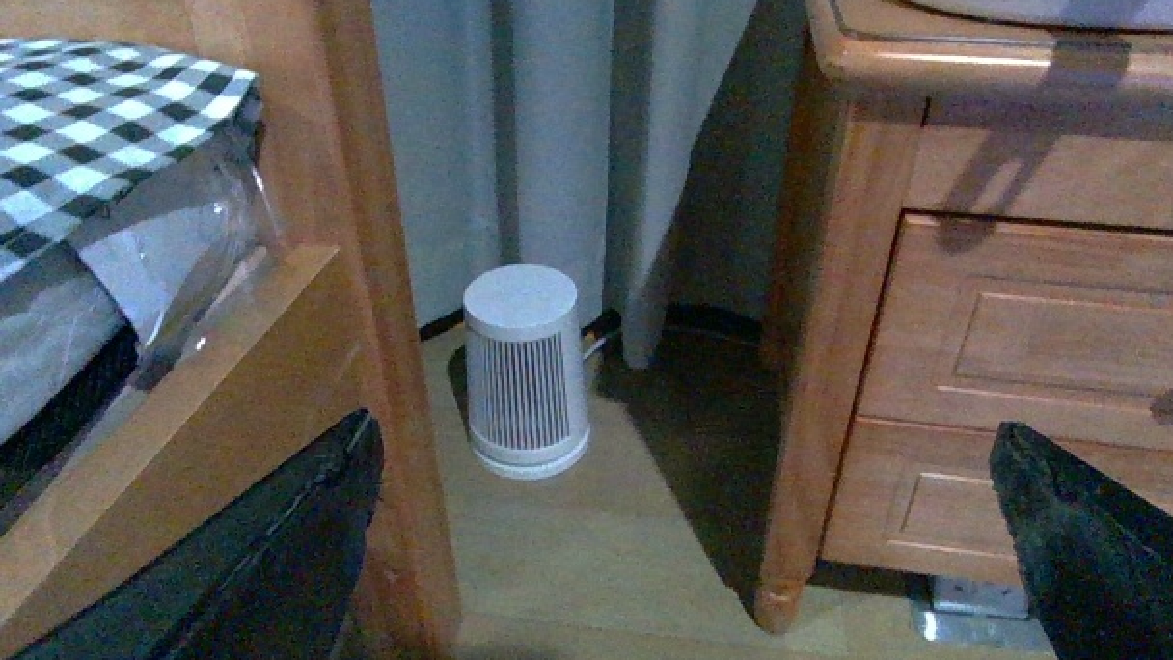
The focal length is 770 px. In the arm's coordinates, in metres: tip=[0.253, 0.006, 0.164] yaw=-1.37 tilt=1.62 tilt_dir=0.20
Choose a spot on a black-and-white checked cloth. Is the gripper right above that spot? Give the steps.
Black-and-white checked cloth: at (97, 139)
Going straight down, the gripper lands: below the picture
Gap right in the picture ≈ -0.194 m
Gap up in the picture ≈ 0.187 m
Picture right, in the arm's axes = (cos(yaw), sin(yaw)) = (cos(-1.37), sin(-1.37)) = (0.199, -0.980)
Picture up, in the arm's axes = (-sin(yaw), cos(yaw)) = (0.980, 0.199)
Move = gap right × picture right + gap up × picture up = -0.194 × (0.199, -0.980) + 0.187 × (0.980, 0.199) = (0.145, 0.227) m
Goal = tip + move = (0.253, 0.006) + (0.145, 0.227) = (0.398, 0.233) m
Length of the move = √(0.145² + 0.227²) = 0.269 m
Lined up (within 0.02 m)? 0.269 ≥ 0.02, so no
